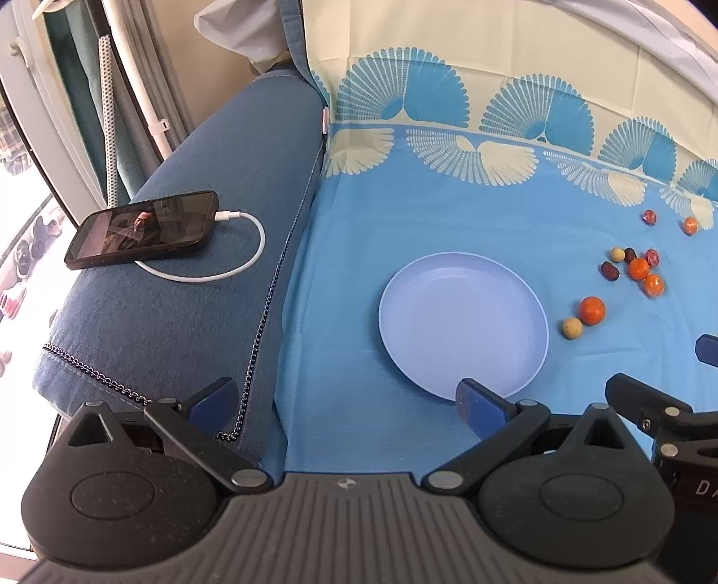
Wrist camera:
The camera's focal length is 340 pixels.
### Report the depth value at the spot at pixel x=439, y=292. I need it in cm. Number only.
40.1

### I'm trying to figure out if the spot at pixel x=558, y=437 or the spot at pixel x=635, y=246 is closer to the camera. Which?
spot at pixel x=558, y=437

### Compute the depth of the spot at pixel x=252, y=232 in camera coordinates. I need it in cm. Number only.
31.0

### Give the 3D distance separating the spot at pixel x=439, y=292 and the spot at pixel x=635, y=246. I need it in cm. Number only.
40.5

### What's the depth to the spot at pixel x=401, y=412? I need it in cm. Number only.
32.1

